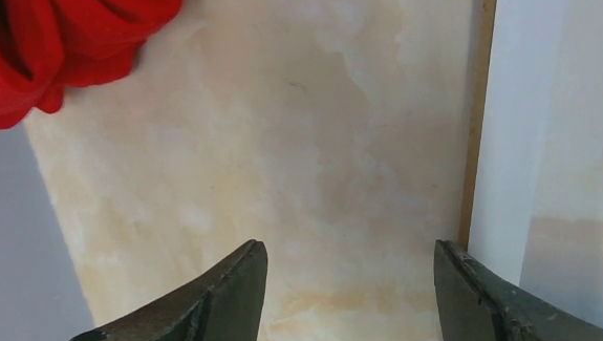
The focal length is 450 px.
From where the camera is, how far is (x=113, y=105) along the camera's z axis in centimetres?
20.1

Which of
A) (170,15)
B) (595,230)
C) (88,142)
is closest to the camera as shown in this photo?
(595,230)

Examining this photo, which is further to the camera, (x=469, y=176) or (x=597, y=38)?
(x=469, y=176)

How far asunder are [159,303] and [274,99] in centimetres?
8.8

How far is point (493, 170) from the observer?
0.435 ft

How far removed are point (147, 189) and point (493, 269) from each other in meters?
0.146

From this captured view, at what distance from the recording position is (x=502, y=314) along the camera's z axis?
82mm

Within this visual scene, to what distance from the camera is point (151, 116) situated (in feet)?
0.633

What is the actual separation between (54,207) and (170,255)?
0.242 feet

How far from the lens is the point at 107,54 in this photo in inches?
6.20

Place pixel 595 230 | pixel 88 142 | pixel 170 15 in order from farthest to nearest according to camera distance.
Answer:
pixel 88 142 → pixel 170 15 → pixel 595 230

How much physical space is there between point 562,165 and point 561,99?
19 millimetres

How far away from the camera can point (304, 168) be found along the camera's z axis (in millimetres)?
165

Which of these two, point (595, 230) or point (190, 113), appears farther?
point (190, 113)

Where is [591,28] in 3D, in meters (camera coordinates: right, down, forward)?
(0.077, -0.038, 0.113)

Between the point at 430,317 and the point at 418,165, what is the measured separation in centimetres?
5.5

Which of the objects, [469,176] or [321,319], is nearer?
[469,176]

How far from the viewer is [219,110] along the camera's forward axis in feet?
0.579

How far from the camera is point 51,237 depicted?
0.805ft

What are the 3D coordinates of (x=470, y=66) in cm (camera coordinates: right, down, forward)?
(5.0, -3.1, 13.0)

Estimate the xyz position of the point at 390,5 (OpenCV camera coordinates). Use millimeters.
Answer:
(27, -50, 137)

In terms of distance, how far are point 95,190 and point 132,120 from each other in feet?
0.146

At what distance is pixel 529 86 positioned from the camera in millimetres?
123
